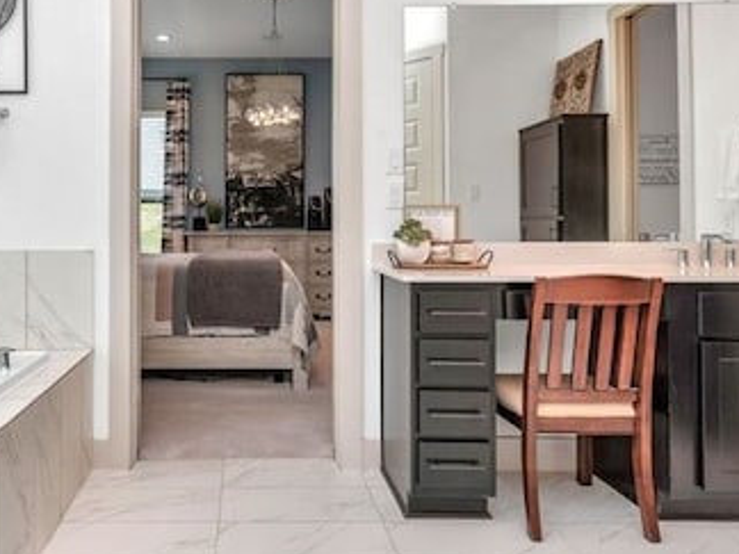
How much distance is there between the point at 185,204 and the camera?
291 inches

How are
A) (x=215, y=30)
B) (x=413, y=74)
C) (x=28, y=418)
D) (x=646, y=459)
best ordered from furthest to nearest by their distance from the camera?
(x=215, y=30) → (x=413, y=74) → (x=646, y=459) → (x=28, y=418)

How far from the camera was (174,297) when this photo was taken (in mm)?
4547

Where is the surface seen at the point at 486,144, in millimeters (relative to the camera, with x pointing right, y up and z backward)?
(455, 533, -3267)

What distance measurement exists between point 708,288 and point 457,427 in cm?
91

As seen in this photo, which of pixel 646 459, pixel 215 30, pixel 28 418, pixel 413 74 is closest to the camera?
pixel 28 418

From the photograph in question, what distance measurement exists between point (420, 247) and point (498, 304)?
1.34 feet

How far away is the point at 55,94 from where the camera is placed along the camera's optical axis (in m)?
2.94

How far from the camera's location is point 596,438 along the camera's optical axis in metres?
3.21

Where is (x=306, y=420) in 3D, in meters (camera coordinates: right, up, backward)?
(-0.31, -0.68, -3.87)

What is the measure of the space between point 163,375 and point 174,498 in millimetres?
2094

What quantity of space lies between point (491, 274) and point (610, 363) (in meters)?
0.44

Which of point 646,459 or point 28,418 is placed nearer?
point 28,418

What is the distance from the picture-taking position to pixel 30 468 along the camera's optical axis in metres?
2.16

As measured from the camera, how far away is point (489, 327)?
8.75 feet

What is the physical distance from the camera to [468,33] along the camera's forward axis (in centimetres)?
319

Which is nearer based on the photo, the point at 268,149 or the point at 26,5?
the point at 26,5

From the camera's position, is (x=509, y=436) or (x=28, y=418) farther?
(x=509, y=436)

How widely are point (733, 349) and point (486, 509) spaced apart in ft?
3.05

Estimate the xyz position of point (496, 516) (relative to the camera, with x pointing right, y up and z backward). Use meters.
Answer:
(0.40, -0.78, -2.80)

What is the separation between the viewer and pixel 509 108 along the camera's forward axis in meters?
3.29

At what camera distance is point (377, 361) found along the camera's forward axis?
3207 mm

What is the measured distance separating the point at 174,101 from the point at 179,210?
1052mm
